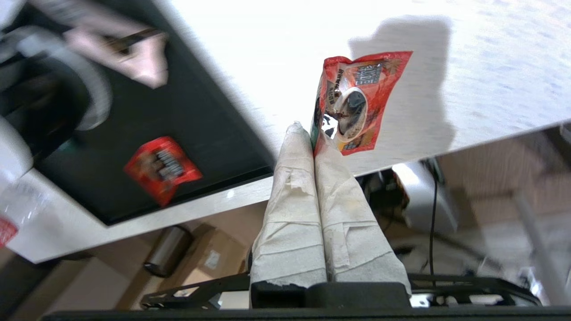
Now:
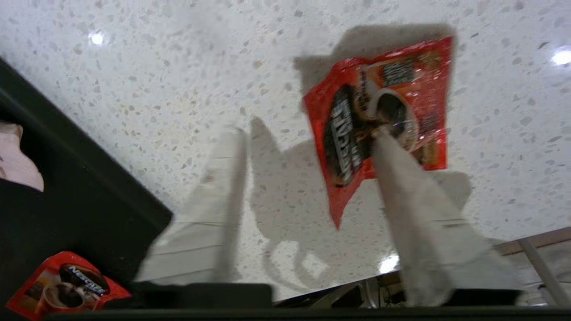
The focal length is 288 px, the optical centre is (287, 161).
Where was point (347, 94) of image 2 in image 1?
moved
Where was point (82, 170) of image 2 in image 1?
[191, 71]
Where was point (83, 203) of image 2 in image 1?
[184, 98]
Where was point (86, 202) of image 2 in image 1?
[187, 97]
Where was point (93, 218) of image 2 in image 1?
[188, 111]
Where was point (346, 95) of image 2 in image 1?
moved
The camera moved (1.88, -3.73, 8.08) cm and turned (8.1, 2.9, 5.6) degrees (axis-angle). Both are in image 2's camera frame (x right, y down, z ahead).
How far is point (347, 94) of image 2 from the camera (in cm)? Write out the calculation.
Match in image 1: it moved, so can't triangulate
Depth by eye ≈ 11.6 cm
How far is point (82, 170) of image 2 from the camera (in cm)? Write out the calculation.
Match in image 1: (191, 71)
Lens distortion: small
With the camera's turn undone = (191, 71) rotated by (-8.1, -2.9, -5.6) degrees = (171, 123)
Disparity in x = 171 - 82 = 89 px
Pixels from centre = 171 - 287 = -116 px
Depth = (focal length * move right - pixels from centre * move ahead) / disparity = (288 * 1.88 - (-116) * 8.08) / 89 = (541.44 - (-937.28)) / 89 = 1478.72 / 89 = 16.6 cm
